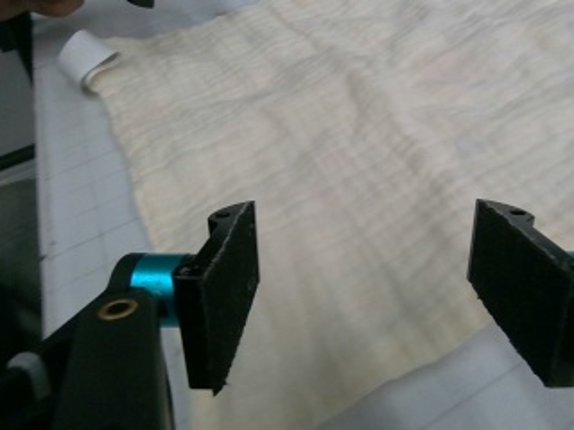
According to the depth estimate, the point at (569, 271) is 6 centimetres from the camera.
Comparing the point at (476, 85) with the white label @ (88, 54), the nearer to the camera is the point at (476, 85).
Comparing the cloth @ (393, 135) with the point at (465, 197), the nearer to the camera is the point at (465, 197).
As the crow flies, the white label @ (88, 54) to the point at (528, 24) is 29 centimetres.
